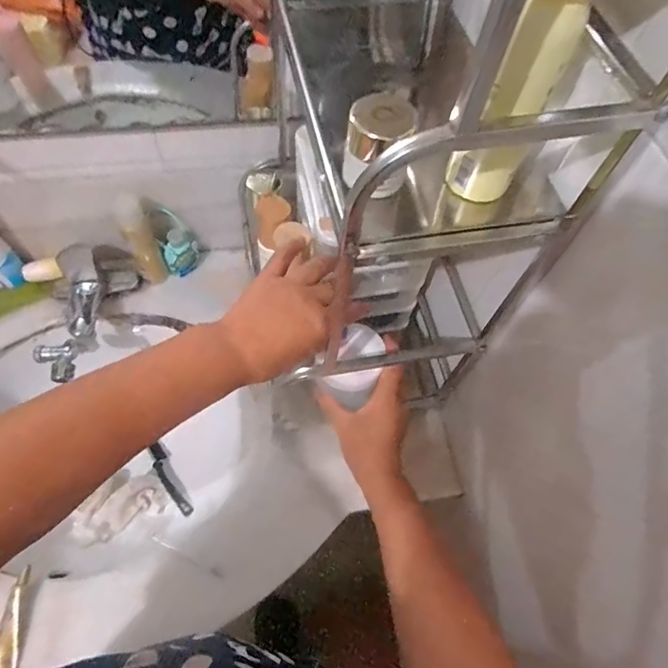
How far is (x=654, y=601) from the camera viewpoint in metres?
0.29

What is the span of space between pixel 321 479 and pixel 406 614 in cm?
19.2

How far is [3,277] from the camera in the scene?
63.6 cm

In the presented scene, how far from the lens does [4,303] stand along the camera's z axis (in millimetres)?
636

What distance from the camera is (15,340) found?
25.44 inches

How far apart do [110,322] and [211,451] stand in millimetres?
252

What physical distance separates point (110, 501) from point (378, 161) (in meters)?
0.62

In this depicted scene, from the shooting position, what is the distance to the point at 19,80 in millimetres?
887

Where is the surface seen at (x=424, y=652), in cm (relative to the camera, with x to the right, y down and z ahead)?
(7.2, 25.5, 35.5)

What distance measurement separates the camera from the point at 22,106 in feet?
2.97

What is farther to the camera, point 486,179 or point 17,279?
point 17,279

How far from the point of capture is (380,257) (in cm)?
29.9

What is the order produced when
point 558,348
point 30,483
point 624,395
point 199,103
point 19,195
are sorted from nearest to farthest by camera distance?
point 30,483
point 624,395
point 558,348
point 19,195
point 199,103

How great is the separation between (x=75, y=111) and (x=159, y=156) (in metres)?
0.49

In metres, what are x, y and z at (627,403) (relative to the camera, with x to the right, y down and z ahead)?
(0.189, 0.045, 0.297)

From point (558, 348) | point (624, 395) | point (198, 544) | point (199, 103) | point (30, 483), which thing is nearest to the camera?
point (30, 483)

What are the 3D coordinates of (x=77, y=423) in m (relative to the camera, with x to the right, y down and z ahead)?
(-0.153, 0.054, 0.268)

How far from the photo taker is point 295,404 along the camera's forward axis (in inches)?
22.36

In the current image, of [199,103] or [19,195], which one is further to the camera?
[199,103]

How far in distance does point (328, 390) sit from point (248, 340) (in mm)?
159

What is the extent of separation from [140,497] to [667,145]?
0.70 metres

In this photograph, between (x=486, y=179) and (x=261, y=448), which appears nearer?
(x=486, y=179)

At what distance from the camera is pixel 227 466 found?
0.71 metres
